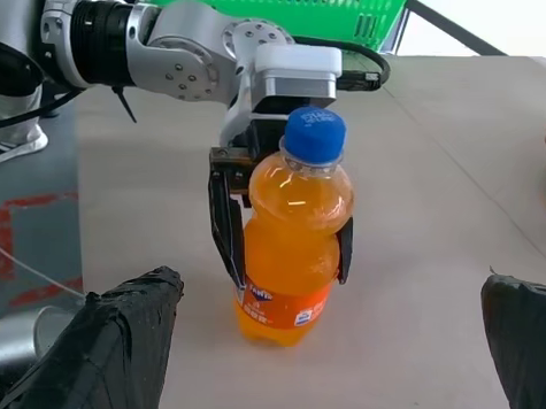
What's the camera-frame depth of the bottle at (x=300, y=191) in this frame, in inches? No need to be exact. 8 inches from the camera.
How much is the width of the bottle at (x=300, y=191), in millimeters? My estimate is 44 millimeters.
